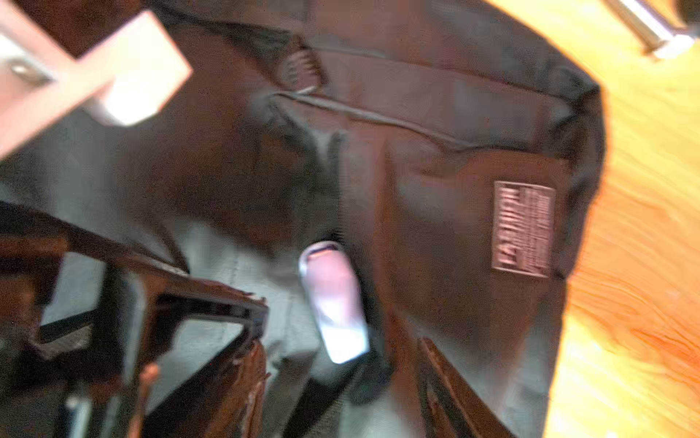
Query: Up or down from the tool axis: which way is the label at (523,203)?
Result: Up
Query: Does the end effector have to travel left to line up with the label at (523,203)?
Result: Nope
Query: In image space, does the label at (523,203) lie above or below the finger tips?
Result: Above
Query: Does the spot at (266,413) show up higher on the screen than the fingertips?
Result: Nope
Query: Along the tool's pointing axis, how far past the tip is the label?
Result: 55 mm
